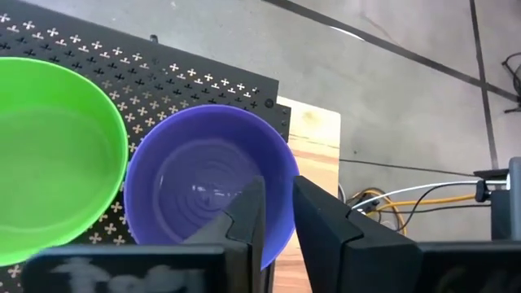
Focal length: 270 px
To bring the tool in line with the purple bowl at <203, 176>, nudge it left.
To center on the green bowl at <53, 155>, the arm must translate left.
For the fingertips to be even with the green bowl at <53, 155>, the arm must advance 8.3 cm.
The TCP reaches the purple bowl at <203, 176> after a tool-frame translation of 5.6 cm to the left, 4.7 cm down and 10.3 cm forward.
